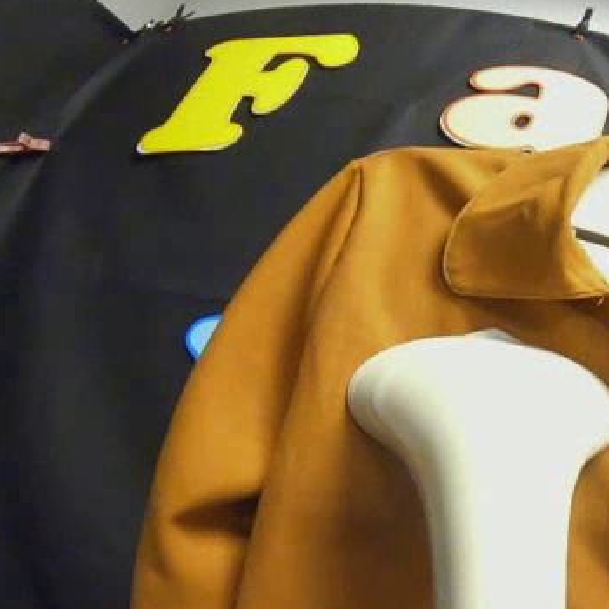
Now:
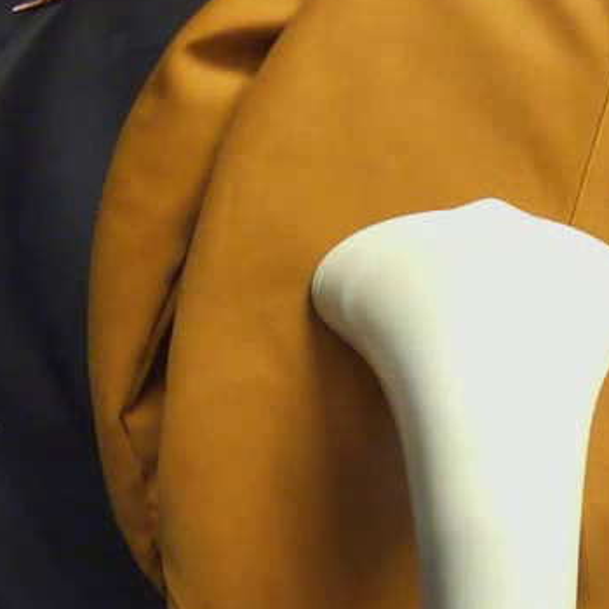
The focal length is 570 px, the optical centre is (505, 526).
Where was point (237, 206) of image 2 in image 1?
out of view
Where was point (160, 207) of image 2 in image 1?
out of view
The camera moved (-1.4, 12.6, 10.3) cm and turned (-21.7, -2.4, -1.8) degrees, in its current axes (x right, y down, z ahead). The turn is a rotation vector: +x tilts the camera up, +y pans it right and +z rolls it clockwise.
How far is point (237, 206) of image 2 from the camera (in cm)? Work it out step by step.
Same point in image 1: out of view, so can't triangulate
Estimated depth ≈ 14.9 cm
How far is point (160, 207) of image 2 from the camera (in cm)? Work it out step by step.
Same point in image 1: out of view, so can't triangulate
Estimated depth ≈ 15.1 cm
